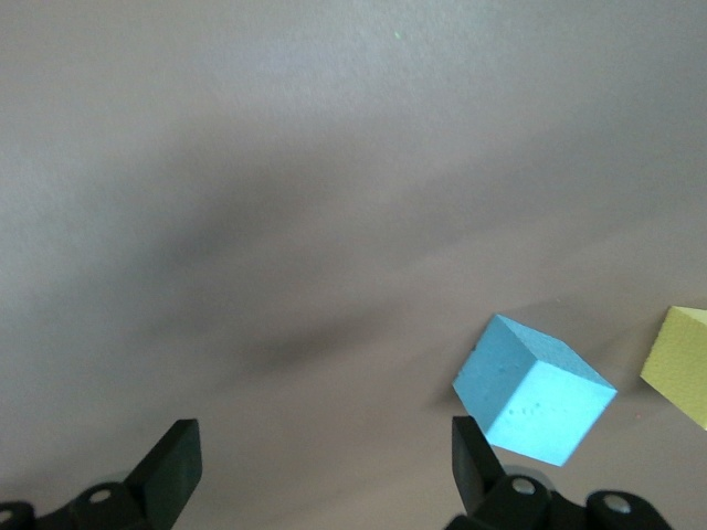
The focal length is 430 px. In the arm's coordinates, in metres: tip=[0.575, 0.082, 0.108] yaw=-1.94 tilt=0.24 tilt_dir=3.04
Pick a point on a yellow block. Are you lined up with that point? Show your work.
Yellow block: at (682, 362)
Where the gripper would land: (324, 301)
Offset right in the picture ~ 0.235 m
Offset up in the picture ~ -0.046 m
Picture right, in the arm's axes = (cos(yaw), sin(yaw)) = (cos(-1.94), sin(-1.94)) = (-0.361, -0.933)
Picture up, in the arm's axes = (-sin(yaw), cos(yaw)) = (0.933, -0.361)
Move = offset right * picture right + offset up * picture up = 0.235 * (-0.361, -0.933) + (-0.046) * (0.933, -0.361) = (-0.128, -0.203) m
Target = tip + move = (0.575, 0.082) + (-0.128, -0.203) = (0.447, -0.121) m
Distance to move = sqrt((-0.128)**2 + (-0.203)**2) = 0.240 m
Lined up (within 0.02 m)? 0.240 >= 0.02, so no
